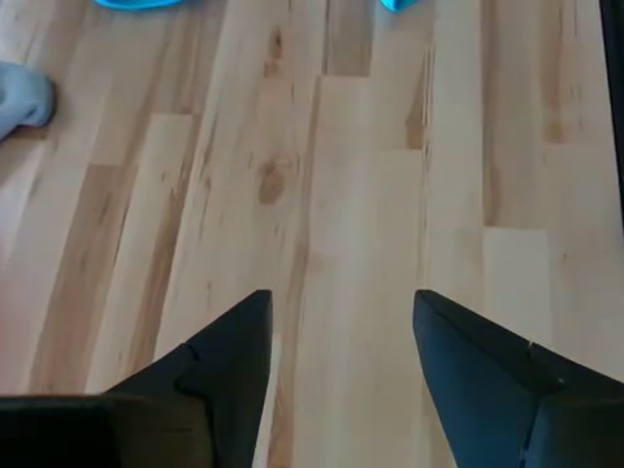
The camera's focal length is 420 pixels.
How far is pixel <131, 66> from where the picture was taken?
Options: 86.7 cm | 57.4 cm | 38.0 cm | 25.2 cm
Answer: 38.0 cm
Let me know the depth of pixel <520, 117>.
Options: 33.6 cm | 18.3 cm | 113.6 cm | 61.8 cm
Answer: 33.6 cm
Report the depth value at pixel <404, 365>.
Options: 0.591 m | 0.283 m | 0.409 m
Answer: 0.283 m
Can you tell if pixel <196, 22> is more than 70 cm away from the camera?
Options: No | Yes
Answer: No
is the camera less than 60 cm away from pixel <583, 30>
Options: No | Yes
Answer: Yes
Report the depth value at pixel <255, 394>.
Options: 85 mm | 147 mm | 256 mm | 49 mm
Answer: 85 mm
